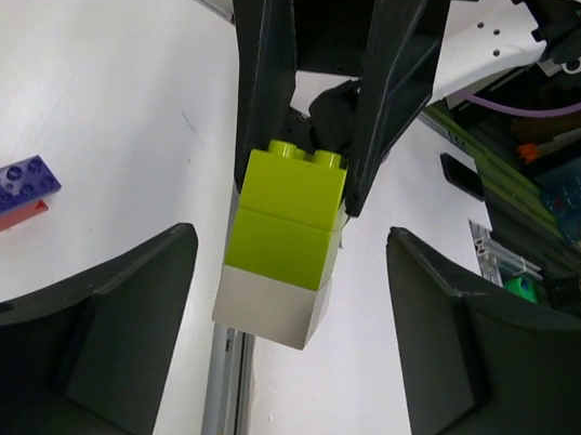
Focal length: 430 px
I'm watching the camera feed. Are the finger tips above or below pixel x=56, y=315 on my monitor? Above.
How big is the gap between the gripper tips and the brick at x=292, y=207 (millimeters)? Roughly 19 mm.
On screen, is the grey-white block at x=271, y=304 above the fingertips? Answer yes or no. No.
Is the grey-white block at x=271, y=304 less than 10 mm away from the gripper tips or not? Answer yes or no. No
